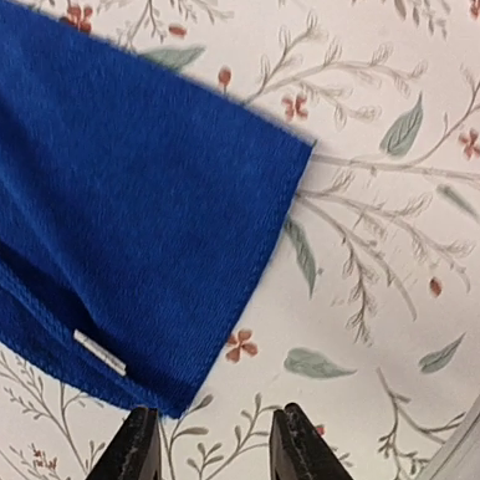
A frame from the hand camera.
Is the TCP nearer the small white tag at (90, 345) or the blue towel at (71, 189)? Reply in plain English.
The small white tag sits closer.

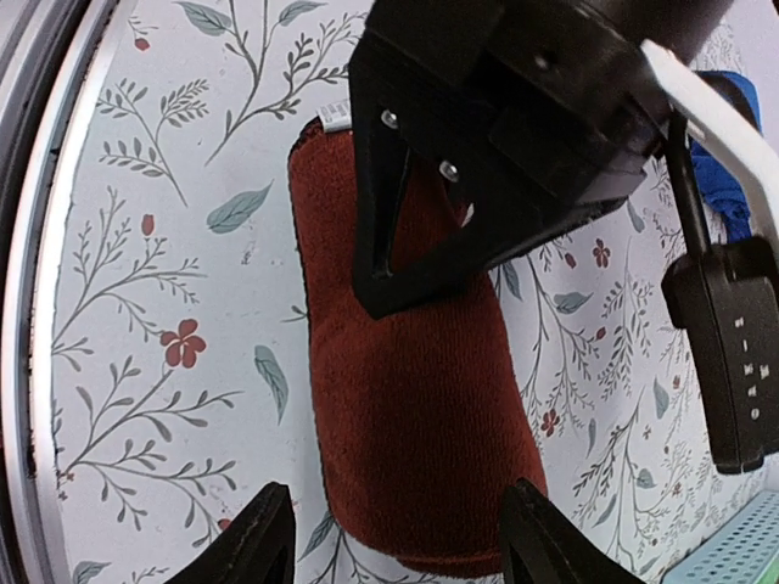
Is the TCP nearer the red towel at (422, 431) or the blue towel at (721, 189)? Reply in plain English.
The red towel sits closer.

